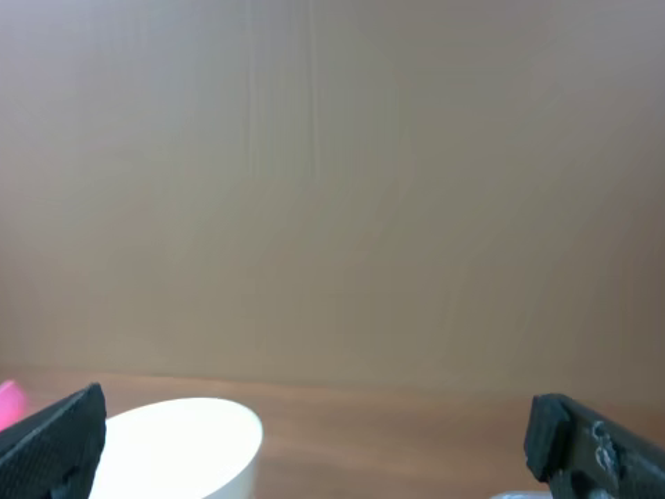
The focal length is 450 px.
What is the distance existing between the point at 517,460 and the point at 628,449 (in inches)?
18.69

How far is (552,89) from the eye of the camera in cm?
54.3

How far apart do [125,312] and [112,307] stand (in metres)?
0.027

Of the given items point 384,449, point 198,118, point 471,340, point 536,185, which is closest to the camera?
point 384,449

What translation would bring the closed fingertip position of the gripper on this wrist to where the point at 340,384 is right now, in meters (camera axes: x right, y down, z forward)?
(0.013, 0.172, 0.593)

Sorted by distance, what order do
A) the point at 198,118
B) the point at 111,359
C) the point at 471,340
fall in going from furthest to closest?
the point at 111,359 > the point at 198,118 > the point at 471,340

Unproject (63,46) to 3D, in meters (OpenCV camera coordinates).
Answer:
(-0.439, -0.331, 0.716)

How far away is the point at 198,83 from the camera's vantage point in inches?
26.16

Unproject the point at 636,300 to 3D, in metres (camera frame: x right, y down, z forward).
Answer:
(0.374, 0.062, 0.556)

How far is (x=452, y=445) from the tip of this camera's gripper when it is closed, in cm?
47.9

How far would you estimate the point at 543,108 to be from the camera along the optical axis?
0.548 metres

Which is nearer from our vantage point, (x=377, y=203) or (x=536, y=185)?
(x=536, y=185)

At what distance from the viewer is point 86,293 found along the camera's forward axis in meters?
0.793

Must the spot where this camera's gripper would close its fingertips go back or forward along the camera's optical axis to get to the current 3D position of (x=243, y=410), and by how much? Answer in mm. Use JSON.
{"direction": "forward", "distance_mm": 330}

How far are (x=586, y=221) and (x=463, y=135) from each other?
7.27 inches

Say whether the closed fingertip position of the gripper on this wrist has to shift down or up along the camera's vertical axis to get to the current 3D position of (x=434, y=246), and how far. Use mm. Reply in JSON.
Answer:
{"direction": "up", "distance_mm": 39}

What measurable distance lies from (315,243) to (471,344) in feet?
0.856

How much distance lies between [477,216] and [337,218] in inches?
7.47

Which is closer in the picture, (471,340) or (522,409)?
(522,409)

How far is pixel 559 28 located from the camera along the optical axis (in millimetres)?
530

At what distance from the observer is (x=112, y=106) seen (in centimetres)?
71.2

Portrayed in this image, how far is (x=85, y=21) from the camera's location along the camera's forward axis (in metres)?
0.696

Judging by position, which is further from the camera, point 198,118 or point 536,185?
point 198,118

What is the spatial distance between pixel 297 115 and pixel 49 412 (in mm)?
596

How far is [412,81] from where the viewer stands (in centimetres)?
58.3

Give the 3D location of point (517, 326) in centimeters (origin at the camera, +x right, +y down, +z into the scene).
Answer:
(24.6, 10.2, 60.1)

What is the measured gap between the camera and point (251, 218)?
2.232ft
